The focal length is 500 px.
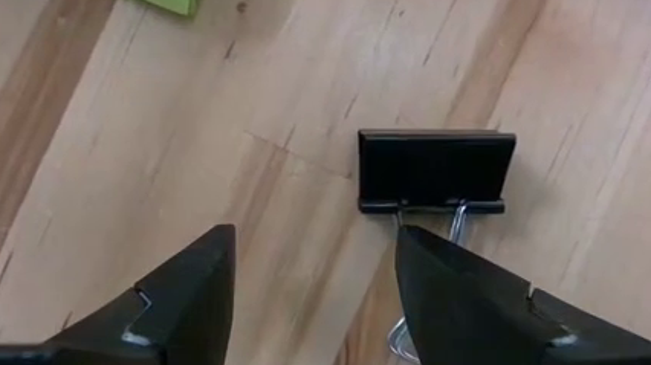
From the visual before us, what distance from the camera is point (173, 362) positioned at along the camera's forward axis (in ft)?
0.199

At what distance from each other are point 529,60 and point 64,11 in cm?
11.7

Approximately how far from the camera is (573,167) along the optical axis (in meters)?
0.123

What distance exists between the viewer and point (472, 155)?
4.39 inches

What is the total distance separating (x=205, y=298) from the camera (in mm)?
76

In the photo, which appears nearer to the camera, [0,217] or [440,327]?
[440,327]

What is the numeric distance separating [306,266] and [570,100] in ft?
0.247

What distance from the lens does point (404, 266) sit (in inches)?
3.96

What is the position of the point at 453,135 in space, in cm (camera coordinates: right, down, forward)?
(2.8, -1.1, 11.2)

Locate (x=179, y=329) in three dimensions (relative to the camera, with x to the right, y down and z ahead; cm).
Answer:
(-1.9, 1.9, 6.3)

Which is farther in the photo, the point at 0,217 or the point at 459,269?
the point at 0,217

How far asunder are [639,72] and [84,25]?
13.7cm

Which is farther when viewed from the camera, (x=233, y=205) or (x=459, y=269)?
(x=233, y=205)

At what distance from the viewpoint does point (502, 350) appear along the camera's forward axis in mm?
69

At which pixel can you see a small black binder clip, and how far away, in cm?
(437, 171), 11.4 cm

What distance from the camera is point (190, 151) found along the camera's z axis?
0.120m

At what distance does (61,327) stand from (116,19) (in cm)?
7.9

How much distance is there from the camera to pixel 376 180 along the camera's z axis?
11.5cm
